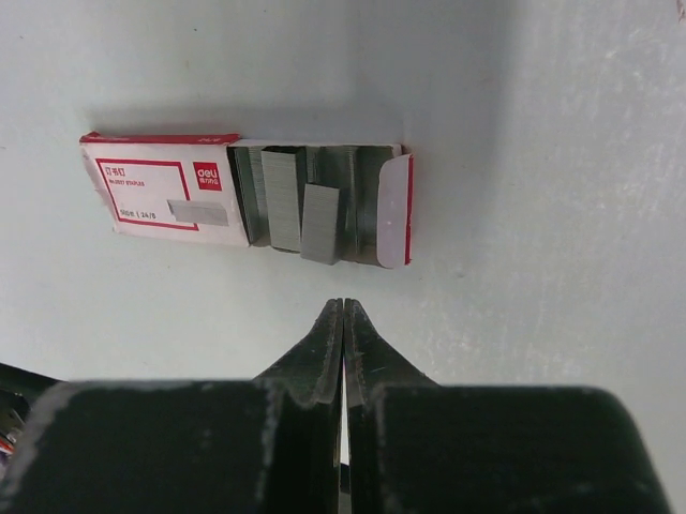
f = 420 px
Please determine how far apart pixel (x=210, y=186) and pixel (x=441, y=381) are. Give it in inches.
roughly 4.5 in
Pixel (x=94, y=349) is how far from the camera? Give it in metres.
Roughly 0.248 m from the viewpoint.
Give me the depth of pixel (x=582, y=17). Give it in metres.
0.092 m or so.
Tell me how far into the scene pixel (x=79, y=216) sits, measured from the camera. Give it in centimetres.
I'd say 19.0 cm.
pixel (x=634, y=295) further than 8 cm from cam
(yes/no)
Yes.
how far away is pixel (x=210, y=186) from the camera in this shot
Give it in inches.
I'd estimate 5.5 in.
